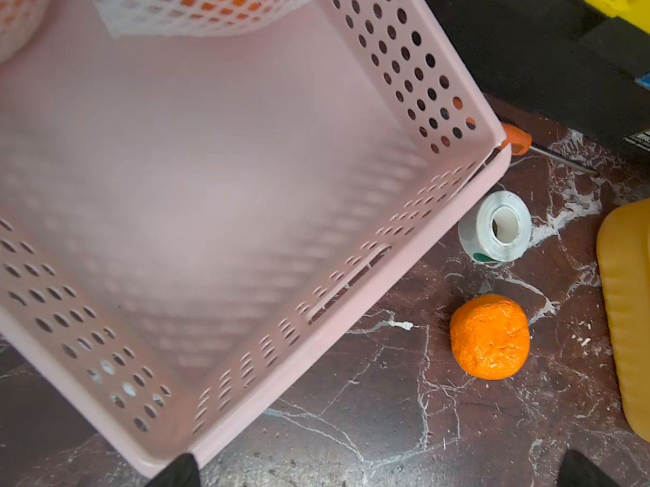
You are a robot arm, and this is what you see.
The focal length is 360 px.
If the image were cropped to keep only x >= width / 2, would the part of the yellow plastic tub at (629,261) be cut out?

No

If the photo were rotated 360 degrees, which side would the yellow plastic tub at (629,261) end up on, left or right?

Right

